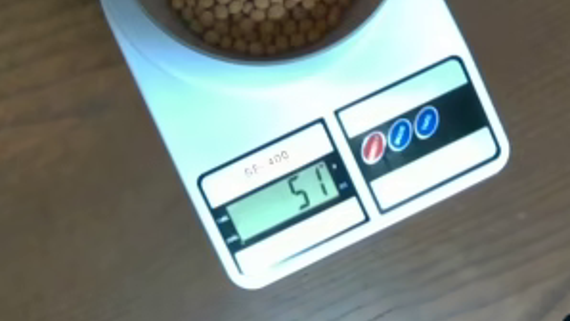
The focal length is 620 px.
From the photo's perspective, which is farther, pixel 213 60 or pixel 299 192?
pixel 299 192

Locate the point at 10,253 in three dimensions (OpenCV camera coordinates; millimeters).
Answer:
(-138, 47, 309)

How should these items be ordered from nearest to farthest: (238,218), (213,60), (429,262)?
1. (213,60)
2. (238,218)
3. (429,262)

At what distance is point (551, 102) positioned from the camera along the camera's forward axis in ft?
1.06

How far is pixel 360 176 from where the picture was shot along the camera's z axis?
0.986 feet

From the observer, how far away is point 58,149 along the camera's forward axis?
31.3 cm

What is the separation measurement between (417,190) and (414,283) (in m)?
0.05

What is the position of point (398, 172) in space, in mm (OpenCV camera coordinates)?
(55, 6, 302)

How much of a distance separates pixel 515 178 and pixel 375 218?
79mm

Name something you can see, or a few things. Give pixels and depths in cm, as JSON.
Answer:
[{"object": "white scale", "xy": [224, 115], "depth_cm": 29.3}]

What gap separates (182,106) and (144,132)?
0.04m

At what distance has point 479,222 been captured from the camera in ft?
1.05

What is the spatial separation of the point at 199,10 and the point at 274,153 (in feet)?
0.24

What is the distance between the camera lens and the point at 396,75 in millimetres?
300

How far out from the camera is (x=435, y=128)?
0.30 meters

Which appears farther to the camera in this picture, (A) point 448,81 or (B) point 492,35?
(B) point 492,35

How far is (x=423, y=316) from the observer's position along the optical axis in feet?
1.04

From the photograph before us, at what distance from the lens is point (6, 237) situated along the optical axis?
1.016 feet
